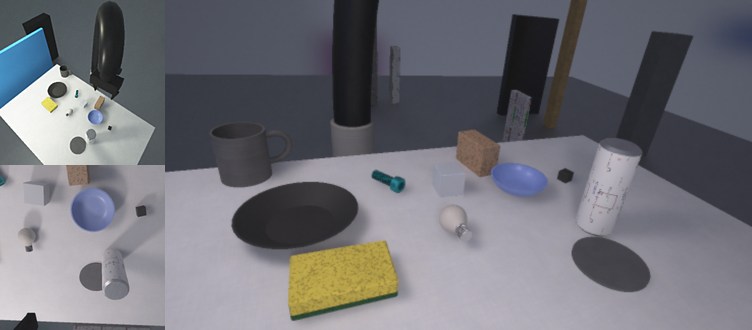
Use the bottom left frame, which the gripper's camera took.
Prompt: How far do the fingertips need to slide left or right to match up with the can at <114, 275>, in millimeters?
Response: 21 mm to the right

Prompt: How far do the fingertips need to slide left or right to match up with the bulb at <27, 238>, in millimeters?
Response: 172 mm to the left

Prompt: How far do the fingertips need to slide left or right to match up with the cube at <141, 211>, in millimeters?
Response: 83 mm to the right

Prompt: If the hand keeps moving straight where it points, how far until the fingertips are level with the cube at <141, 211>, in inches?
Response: 11.7 in

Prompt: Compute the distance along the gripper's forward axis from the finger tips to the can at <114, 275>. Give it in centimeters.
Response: 19.6 cm

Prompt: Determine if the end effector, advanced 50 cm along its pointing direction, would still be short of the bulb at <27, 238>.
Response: no

